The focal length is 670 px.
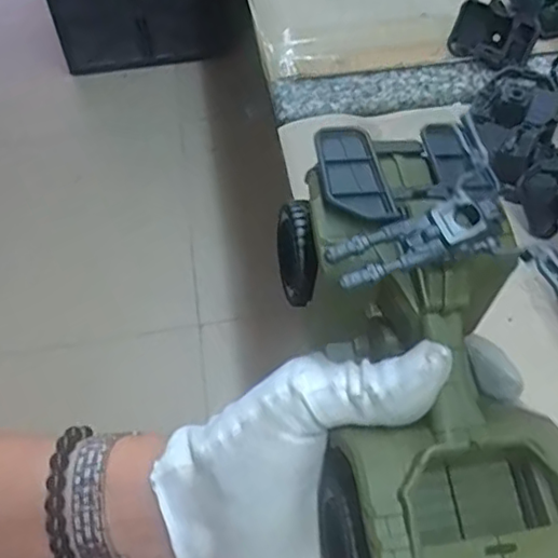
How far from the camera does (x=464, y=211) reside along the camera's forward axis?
0.215m

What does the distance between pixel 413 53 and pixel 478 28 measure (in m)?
0.060

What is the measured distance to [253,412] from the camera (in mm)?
248

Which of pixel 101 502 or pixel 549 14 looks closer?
pixel 101 502

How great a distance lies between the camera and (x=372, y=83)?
1.887 ft

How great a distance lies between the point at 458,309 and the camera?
0.233 metres

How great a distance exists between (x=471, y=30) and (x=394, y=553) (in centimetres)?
49.1

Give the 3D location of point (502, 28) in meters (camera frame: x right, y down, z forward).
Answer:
(0.197, -0.221, 0.570)

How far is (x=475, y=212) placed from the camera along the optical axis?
214mm

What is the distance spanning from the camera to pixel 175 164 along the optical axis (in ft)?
5.901

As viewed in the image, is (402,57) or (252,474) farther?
(402,57)

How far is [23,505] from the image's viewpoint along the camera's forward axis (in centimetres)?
28.1

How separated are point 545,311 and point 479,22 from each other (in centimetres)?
28.0

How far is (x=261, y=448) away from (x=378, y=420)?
0.044 meters

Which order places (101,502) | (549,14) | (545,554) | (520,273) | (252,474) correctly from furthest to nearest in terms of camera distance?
(549,14) → (520,273) → (101,502) → (252,474) → (545,554)

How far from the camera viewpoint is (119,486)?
0.908ft

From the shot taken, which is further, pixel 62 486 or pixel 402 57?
pixel 402 57

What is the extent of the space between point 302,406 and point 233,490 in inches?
1.63

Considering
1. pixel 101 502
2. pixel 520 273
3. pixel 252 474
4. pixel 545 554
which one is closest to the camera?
pixel 545 554

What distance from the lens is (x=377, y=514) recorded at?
0.209 meters

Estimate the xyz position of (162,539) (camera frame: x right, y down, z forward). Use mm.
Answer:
(-45, 100, 266)

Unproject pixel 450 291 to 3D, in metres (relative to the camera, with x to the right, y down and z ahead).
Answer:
(0.059, 0.004, 0.230)

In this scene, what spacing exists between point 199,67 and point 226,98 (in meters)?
0.112
